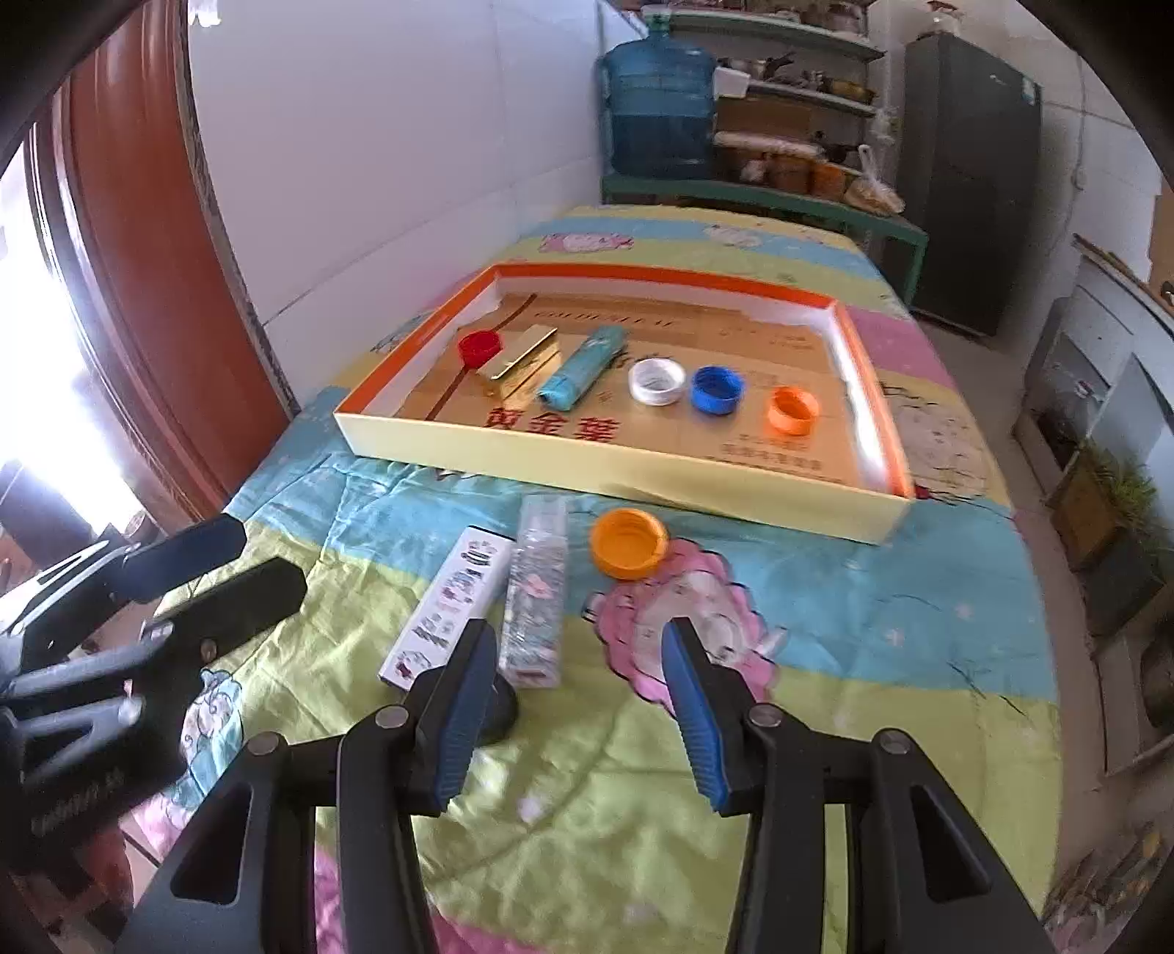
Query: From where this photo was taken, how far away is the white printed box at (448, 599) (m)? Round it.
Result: ~0.17 metres
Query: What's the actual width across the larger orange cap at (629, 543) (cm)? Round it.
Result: ~3 centimetres
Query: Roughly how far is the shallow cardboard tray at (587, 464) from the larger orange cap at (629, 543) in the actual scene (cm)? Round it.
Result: ~4 centimetres
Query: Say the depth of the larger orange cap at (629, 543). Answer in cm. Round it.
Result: ~19 centimetres
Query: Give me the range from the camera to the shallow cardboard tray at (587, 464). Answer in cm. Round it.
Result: ~20 centimetres
